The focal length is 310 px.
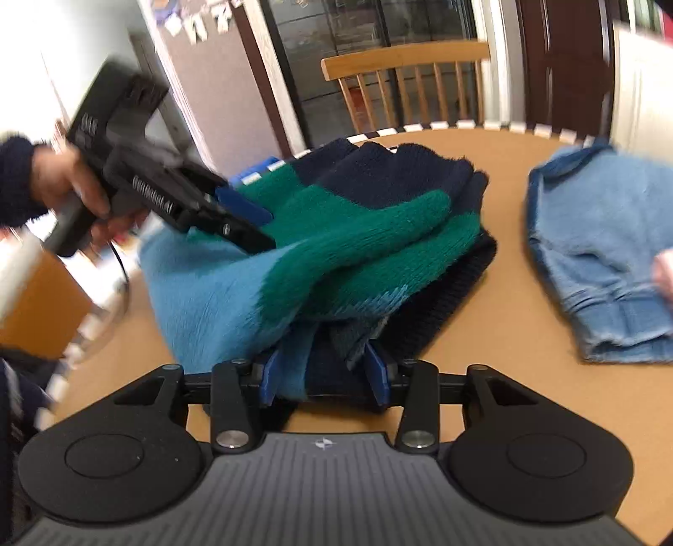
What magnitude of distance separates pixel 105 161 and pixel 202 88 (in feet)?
5.097

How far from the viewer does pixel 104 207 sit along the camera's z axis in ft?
0.616

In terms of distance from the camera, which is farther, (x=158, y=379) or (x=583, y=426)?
(x=158, y=379)

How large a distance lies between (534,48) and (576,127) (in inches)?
24.22

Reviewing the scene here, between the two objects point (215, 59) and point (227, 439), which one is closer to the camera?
point (227, 439)

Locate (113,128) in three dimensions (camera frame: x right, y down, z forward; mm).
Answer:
(-161, -112, 170)

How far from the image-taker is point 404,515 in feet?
0.127

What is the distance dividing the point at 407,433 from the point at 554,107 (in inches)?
93.01

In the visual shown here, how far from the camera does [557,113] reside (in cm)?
147.6

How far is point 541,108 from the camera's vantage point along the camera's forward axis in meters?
1.591

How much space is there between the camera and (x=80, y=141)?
0.531ft

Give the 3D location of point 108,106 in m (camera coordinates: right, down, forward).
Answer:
(-0.162, -0.126, 0.158)

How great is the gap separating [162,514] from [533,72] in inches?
98.13

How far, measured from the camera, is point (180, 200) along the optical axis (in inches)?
7.04

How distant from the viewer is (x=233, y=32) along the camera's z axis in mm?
1184

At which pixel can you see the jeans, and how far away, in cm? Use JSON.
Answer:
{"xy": [602, 252], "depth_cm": 18.2}

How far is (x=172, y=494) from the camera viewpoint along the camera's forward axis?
0.038 meters

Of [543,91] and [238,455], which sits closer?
[238,455]
